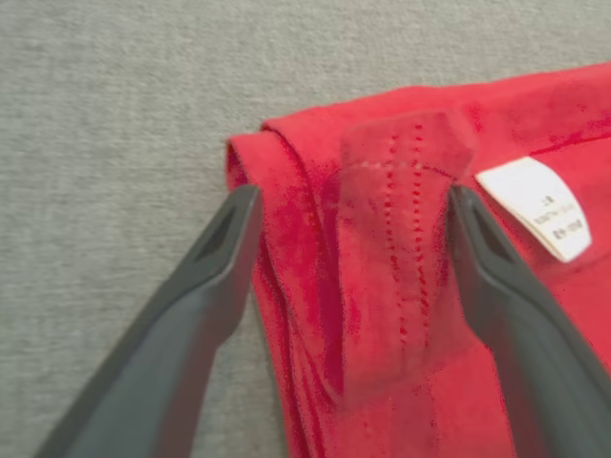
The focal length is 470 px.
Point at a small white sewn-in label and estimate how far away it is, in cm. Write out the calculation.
Location: (534, 210)
Edge pixels: (503, 165), (587, 247)
Apparent size = sqrt((587 - 503)**2 + (247 - 165)**2) = 117 px
Real size ~ 3.1 cm
Depth = focal length * real size / apparent size = 470 * 3.1 / 117 = 12.5 cm
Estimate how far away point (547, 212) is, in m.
0.127
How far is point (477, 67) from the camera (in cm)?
18.4
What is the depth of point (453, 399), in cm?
11.9
